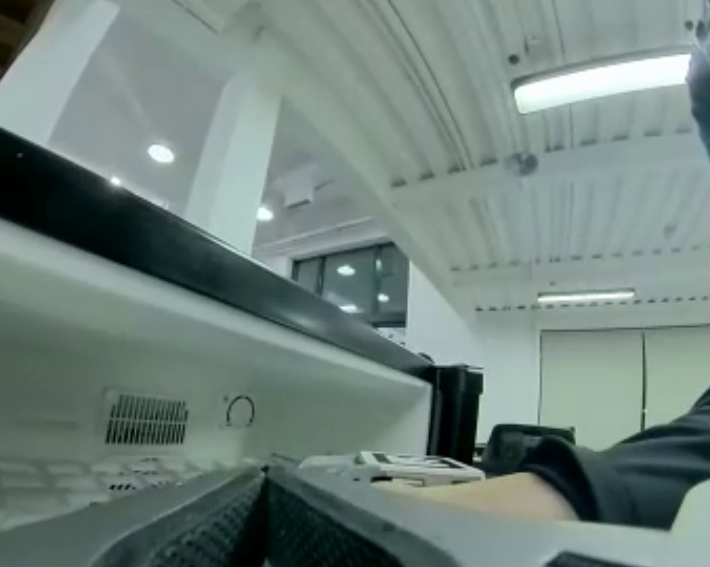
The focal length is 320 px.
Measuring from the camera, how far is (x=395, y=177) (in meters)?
2.781

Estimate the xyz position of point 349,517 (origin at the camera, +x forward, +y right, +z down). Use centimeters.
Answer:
(7.0, 0.2, 6.0)

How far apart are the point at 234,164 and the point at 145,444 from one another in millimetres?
1181

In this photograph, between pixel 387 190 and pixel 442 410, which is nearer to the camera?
pixel 442 410

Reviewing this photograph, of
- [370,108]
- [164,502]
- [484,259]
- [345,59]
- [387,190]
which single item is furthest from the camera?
[484,259]

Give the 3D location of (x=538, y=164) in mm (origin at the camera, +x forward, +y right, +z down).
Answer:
(1904, 1145, -722)

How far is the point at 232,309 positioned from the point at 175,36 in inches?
70.61

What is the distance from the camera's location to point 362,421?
1.120 feet

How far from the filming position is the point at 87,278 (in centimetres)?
6.0

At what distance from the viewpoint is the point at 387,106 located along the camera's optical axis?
6.750 feet

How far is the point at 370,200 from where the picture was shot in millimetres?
2621

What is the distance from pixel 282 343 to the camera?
127 millimetres

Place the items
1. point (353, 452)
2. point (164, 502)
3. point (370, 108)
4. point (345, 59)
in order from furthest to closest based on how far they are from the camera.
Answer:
point (370, 108)
point (345, 59)
point (353, 452)
point (164, 502)

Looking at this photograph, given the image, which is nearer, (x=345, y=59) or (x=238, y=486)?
(x=238, y=486)

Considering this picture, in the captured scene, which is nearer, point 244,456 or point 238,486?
point 238,486

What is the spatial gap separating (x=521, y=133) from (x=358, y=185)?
4.054 feet

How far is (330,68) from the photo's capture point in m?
1.770

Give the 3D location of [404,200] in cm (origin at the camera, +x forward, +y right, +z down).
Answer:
(278.3, 43.2, -70.5)

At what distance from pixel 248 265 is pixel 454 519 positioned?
0.104 metres

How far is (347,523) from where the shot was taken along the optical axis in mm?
67

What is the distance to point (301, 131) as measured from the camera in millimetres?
1906

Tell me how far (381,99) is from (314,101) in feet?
1.478

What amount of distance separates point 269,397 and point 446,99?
2.190 m
